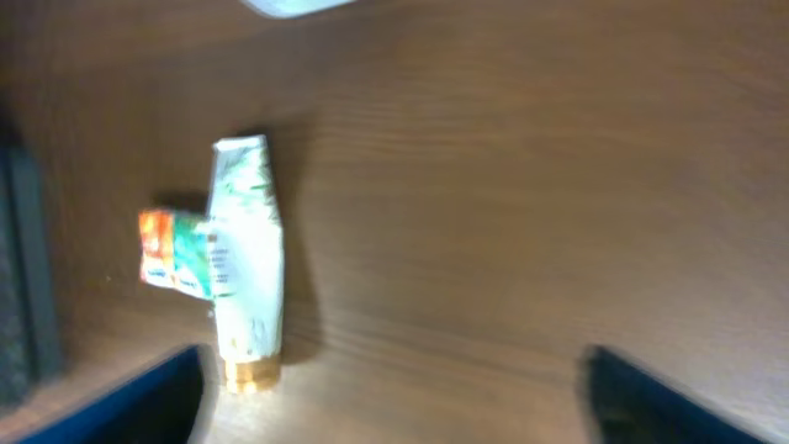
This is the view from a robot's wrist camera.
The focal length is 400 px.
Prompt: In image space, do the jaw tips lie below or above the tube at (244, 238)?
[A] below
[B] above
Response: A

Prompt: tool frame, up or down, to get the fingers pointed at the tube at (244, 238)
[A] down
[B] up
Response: A

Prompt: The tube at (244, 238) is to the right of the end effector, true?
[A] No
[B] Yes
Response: A

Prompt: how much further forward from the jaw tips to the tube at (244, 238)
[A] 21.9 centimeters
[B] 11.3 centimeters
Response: A

